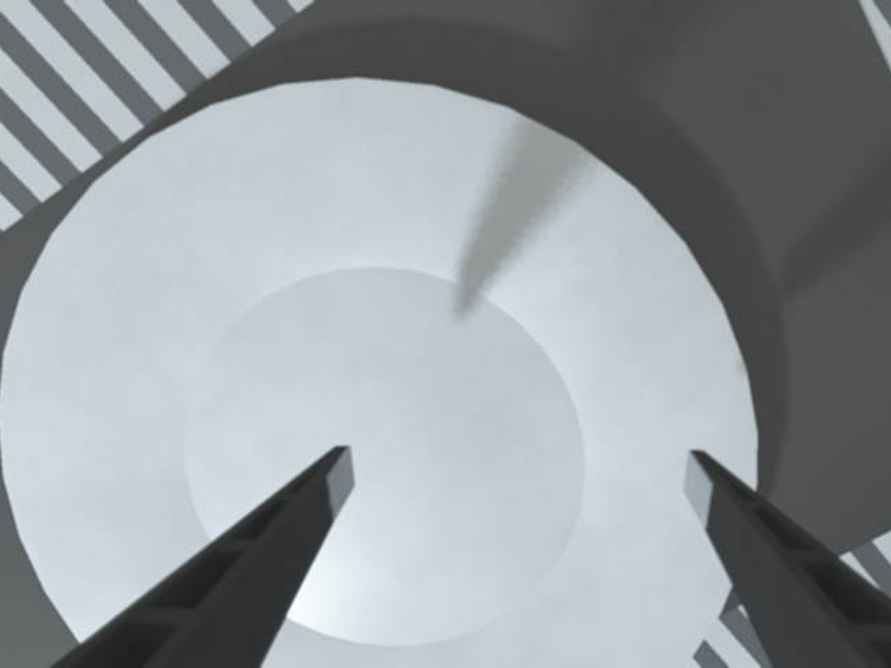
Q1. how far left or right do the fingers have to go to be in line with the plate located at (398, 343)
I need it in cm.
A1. left by 3.9

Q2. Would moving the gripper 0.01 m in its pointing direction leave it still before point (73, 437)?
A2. yep

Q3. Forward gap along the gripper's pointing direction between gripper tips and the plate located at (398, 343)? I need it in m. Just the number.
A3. 0.037

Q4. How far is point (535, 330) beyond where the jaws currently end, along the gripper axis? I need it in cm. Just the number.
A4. 3.7

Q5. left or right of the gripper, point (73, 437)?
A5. left

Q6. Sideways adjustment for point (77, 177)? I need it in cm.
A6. left by 14.3

